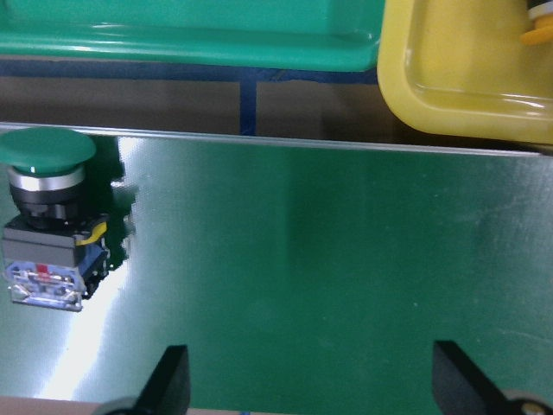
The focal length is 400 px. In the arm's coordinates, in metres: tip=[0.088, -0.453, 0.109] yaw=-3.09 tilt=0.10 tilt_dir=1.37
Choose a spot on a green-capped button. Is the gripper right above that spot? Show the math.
Green-capped button: at (43, 150)
Going straight down, the gripper lands at: (303, 303)
Error right in the picture ≈ -0.109 m
Error up in the picture ≈ 0.081 m
Picture right, in the arm's axes = (cos(yaw), sin(yaw)) = (cos(-3.09), sin(-3.09)) = (-0.999, -0.052)
Picture up, in the arm's axes = (-sin(yaw), cos(yaw)) = (0.052, -0.999)
Move = error right × picture right + error up × picture up = -0.109 × (-0.999, -0.052) + 0.081 × (0.052, -0.999) = (0.113, -0.075) m
Target = tip + move = (0.088, -0.453) + (0.113, -0.075) = (0.201, -0.528) m
Length of the move = √(0.113² + (-0.075)²) = 0.136 m
Lined up (within 0.02 m)? 0.136 ≥ 0.02, so no
